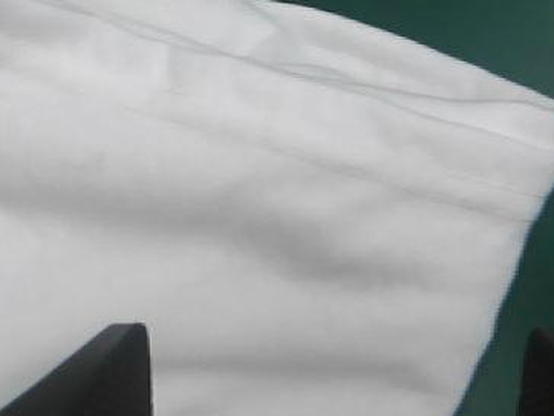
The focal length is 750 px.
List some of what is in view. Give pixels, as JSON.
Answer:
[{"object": "folded T-shirt", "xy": [178, 202]}]

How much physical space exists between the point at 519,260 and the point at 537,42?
0.061 m

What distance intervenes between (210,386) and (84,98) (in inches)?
3.69

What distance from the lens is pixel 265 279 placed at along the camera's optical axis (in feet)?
0.737

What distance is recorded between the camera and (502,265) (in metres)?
0.206

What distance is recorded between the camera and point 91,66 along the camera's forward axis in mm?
228

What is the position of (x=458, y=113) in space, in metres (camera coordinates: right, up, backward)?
(0.049, 0.026, -0.203)

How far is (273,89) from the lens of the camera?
21.6 cm

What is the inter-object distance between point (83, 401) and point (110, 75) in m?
0.148

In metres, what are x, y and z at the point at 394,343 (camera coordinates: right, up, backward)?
(0.034, -0.039, -0.216)

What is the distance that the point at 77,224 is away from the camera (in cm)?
23.4

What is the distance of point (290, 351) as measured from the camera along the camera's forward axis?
0.736 feet

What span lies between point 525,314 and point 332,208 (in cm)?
6.1

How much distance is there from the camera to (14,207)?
23.7cm

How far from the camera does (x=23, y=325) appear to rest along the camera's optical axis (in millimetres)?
235
